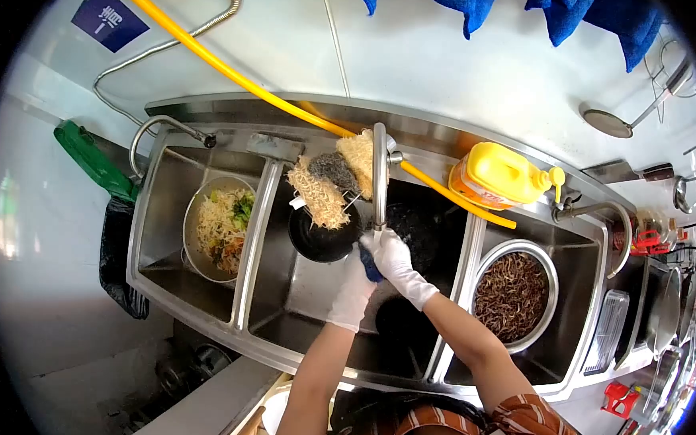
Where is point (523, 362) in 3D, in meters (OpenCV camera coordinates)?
(0.664, 0.541, 0.619)

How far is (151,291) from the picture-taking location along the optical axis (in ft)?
1.905

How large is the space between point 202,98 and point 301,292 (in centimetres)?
69.6

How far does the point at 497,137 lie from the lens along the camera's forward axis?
0.404 metres

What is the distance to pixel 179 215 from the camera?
0.766m

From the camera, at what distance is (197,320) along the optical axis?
55.3cm

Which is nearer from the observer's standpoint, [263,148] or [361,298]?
[361,298]

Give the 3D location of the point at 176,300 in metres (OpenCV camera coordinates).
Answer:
(-0.519, 0.242, 0.571)

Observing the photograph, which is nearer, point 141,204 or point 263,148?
point 263,148

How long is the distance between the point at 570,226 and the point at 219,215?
3.821 ft

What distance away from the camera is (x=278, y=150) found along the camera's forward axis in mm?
547

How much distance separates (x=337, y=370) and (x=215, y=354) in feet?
3.980

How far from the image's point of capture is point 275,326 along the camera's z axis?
84.9cm

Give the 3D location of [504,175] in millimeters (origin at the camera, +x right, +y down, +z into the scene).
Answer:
(244, -69, 322)

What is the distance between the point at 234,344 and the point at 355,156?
554 millimetres

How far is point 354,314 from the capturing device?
41.1cm

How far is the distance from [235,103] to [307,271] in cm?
58.2

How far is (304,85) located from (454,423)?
63.1 cm

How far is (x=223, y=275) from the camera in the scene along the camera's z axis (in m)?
0.827

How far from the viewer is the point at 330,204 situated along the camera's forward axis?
0.409 meters
